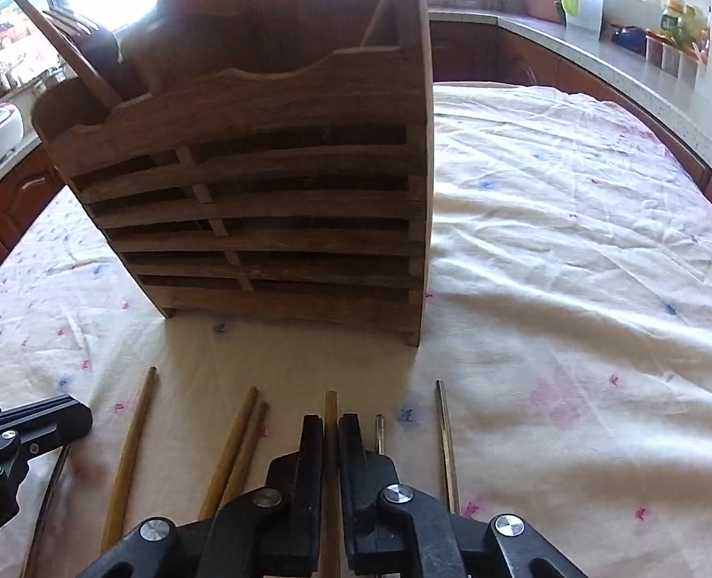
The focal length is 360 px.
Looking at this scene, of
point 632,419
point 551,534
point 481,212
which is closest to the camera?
point 551,534

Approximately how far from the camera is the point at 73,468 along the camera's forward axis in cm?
12.1

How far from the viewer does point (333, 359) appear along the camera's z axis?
153mm

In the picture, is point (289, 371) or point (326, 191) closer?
point (326, 191)

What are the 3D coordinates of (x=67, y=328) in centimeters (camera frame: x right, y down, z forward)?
(-19.2, 2.1, 18.6)

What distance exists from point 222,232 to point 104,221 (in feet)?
0.206

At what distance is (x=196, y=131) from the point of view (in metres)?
0.094

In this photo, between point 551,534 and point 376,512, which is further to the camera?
point 551,534

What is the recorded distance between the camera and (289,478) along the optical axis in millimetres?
80

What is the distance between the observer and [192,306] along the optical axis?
16.9 centimetres

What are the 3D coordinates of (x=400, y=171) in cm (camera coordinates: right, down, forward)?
(1.3, -3.3, 9.6)

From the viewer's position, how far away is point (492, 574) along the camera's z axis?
5.2cm

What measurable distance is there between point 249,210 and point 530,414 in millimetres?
128

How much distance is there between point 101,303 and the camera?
0.198 m

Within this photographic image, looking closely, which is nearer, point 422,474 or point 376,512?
point 376,512

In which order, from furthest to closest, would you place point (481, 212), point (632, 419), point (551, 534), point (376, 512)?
point (481, 212), point (632, 419), point (551, 534), point (376, 512)

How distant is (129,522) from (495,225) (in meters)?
0.240

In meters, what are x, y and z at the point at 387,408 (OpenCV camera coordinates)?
(0.013, 0.046, 0.135)

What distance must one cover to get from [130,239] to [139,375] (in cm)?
6.9

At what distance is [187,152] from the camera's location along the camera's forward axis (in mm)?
101

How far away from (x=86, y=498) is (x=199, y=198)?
0.471 ft

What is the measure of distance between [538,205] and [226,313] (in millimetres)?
200

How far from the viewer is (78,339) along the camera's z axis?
7.03 inches
